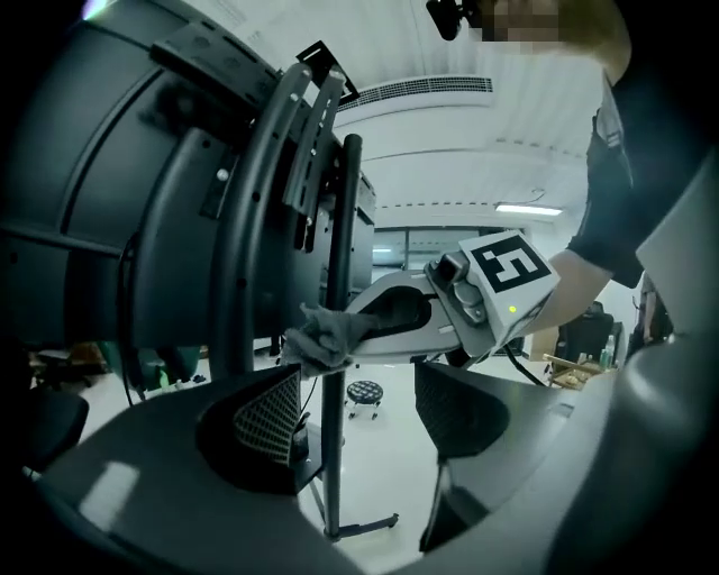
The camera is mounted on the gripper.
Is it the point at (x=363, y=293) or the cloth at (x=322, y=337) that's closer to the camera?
cloth at (x=322, y=337)
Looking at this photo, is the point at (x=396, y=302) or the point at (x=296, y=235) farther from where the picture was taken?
point at (x=296, y=235)
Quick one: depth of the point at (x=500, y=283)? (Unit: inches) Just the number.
4
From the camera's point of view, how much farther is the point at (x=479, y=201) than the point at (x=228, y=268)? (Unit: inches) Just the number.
100
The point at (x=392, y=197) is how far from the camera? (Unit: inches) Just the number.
121
